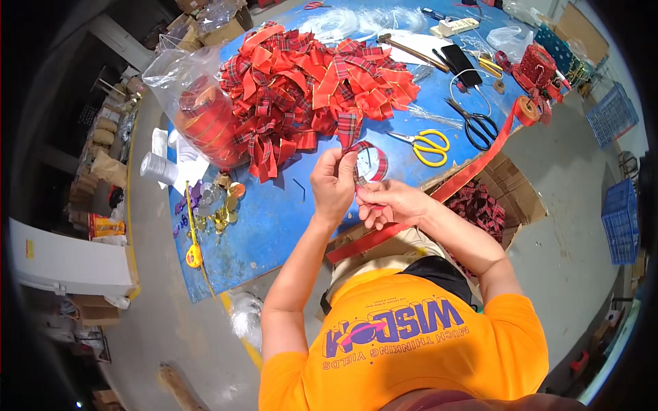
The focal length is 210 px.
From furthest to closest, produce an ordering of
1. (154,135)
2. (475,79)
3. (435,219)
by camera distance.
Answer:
(154,135) > (475,79) > (435,219)

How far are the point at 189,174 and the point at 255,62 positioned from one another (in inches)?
20.09

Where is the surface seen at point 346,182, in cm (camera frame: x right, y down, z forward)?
(2.0, -3.3, 32.0)

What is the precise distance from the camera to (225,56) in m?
0.809

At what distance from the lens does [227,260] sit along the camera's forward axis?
0.541m

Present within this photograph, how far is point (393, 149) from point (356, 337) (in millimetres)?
432

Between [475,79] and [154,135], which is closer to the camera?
[475,79]

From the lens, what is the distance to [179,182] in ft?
2.147

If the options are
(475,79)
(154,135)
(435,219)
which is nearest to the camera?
(435,219)

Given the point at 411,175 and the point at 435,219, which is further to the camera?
the point at 411,175

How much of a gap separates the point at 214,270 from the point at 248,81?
53.0cm

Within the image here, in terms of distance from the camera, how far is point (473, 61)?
0.479m

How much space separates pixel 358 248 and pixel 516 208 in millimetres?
826

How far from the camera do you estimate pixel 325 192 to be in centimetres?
31.4

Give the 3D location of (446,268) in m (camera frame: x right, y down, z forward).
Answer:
(0.287, 0.162, 0.459)

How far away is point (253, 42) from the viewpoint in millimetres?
374

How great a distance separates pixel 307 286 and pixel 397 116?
477mm

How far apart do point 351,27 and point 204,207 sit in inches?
34.37

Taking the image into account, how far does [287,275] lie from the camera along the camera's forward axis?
1.113 feet

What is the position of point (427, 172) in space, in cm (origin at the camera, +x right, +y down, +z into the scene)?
(23.2, -7.8, 48.1)

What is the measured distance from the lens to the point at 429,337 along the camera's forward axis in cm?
19.5

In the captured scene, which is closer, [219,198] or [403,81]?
[403,81]

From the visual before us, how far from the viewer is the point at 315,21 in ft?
2.152
